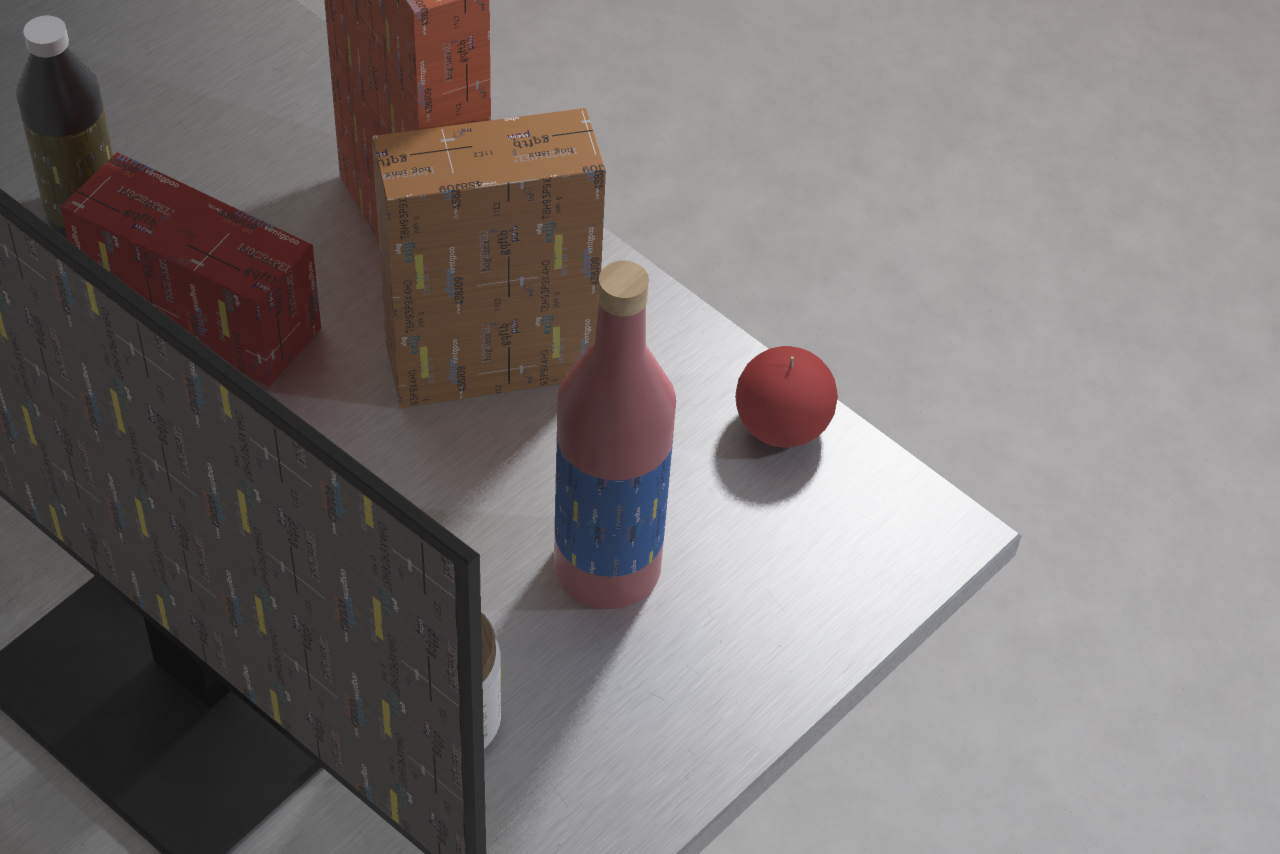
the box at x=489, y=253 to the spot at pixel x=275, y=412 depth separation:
0.45 metres
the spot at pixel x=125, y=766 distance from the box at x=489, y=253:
0.42 metres
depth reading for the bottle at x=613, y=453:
1.42 metres
